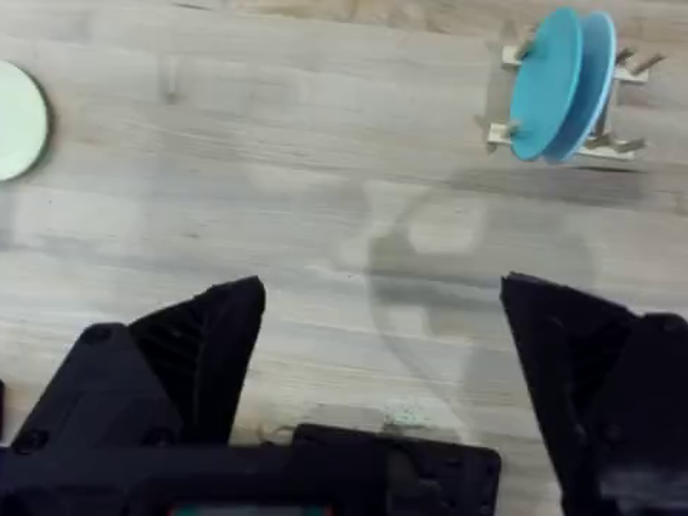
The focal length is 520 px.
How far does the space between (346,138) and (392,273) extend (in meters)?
0.133

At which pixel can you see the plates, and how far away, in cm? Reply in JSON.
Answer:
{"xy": [561, 83], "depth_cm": 36.6}

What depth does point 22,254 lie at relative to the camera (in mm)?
534

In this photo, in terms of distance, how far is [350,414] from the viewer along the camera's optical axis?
512mm

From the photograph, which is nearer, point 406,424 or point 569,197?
point 569,197

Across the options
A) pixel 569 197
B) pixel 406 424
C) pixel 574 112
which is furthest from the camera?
pixel 406 424

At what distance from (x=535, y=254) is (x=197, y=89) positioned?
0.350 meters

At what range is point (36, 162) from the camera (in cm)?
52.2

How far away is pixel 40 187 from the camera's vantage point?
0.524 m

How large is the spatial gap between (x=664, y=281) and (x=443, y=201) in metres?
0.216

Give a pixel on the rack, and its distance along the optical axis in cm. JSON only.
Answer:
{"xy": [618, 144], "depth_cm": 44.6}

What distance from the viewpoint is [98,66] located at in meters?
0.506

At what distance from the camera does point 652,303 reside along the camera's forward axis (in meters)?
0.467

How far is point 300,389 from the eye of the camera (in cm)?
51.5

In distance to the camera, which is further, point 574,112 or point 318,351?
point 318,351

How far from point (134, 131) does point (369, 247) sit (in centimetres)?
24.8

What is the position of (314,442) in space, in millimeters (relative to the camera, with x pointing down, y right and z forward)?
(176, -27, 506)

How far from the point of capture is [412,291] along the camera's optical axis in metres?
0.492

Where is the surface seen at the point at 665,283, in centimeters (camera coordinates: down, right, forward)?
(2.3, 29.6, 46.4)
